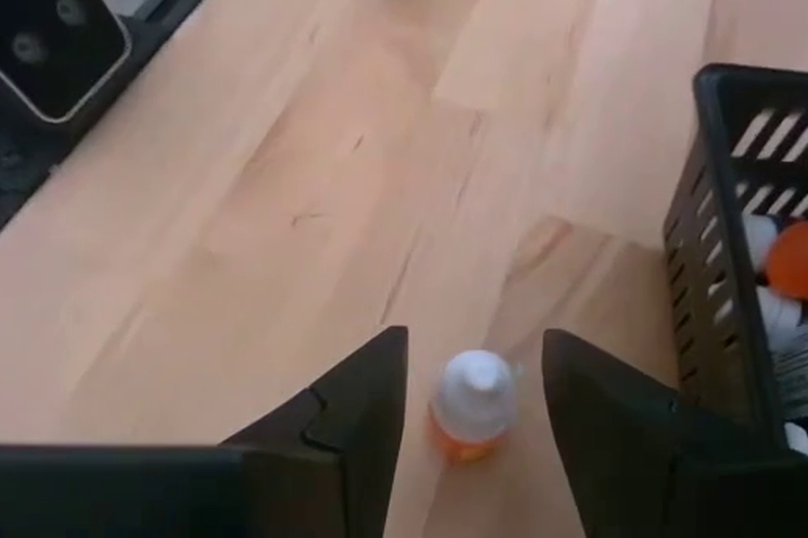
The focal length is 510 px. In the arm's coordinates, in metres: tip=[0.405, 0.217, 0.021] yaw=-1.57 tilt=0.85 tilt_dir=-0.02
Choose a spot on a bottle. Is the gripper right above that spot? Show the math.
Bottle: pixel (471, 407)
Where the gripper would land: (475, 383)
Gap right in the picture ≈ -0.004 m
Gap up in the picture ≈ -0.015 m
Picture right, in the arm's axes = (cos(yaw), sin(yaw)) = (cos(-1.57), sin(-1.57)) = (0.001, -1.000)
Picture up, in the arm's axes = (-sin(yaw), cos(yaw)) = (1.000, 0.001)
Move = gap right * picture right + gap up * picture up = -0.004 * (0.001, -1.000) + (-0.015) * (1.000, 0.001) = (-0.015, 0.004) m
New position = tip + move = (0.405, 0.217) + (-0.015, 0.004) = (0.390, 0.221) m
Length of the move = sqrt((-0.015)^2 + 0.004^2) = 0.016 m
Lined up (within 0.02 m)? 0.016 < 0.02, so yes
